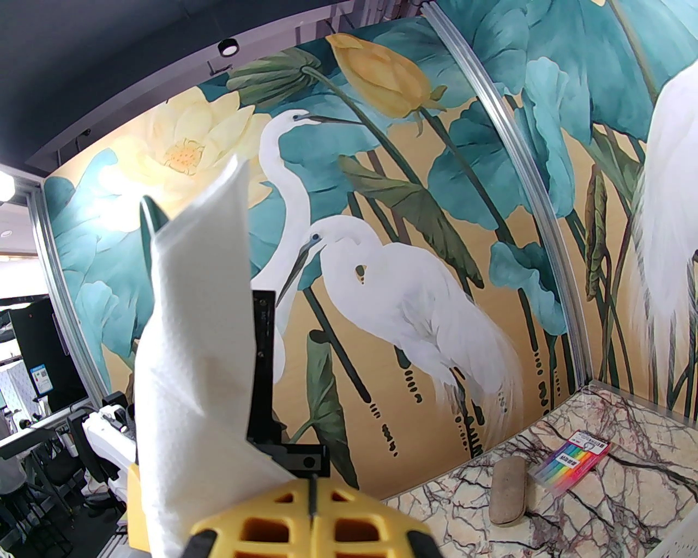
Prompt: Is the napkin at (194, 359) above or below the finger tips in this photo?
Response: The napkin at (194, 359) appears above the finger tips in the photo.

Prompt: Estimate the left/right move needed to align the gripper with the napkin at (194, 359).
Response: It comes to 1.1 in left.

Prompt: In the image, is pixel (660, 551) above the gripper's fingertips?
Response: No.

